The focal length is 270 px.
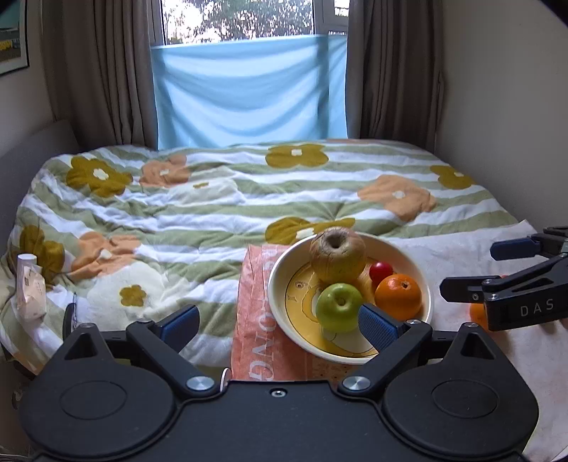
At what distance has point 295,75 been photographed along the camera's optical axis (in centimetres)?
127.1

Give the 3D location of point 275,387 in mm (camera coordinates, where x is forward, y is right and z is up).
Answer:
(63, -1, -37)

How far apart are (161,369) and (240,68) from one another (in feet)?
5.087

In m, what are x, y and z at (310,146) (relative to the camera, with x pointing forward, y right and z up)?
(1.125, 0.145, 0.456)

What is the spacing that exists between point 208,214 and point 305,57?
3.609ft

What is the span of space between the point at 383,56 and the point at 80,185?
157.5 centimetres

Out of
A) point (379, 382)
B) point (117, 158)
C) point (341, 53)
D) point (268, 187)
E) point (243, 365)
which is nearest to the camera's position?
point (379, 382)

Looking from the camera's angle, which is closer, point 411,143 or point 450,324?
point 450,324

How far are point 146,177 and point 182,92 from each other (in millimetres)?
620

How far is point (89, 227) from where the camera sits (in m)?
0.742

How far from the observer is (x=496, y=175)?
0.887m

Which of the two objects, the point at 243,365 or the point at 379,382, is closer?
the point at 379,382

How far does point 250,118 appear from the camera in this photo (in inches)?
55.16

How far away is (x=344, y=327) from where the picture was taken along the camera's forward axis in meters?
0.255

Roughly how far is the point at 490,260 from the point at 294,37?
1440mm

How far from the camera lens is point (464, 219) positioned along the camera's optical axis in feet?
2.378

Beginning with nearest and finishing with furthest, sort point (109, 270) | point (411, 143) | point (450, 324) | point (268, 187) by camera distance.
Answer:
point (450, 324) → point (109, 270) → point (268, 187) → point (411, 143)

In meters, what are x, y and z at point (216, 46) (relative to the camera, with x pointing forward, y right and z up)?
(1.108, -0.342, 1.100)

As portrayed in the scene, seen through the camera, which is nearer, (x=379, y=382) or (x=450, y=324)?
(x=379, y=382)

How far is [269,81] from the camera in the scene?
128.1 centimetres

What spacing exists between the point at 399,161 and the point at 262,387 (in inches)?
47.84

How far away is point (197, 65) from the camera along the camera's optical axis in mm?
1164

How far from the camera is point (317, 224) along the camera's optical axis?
2.412ft
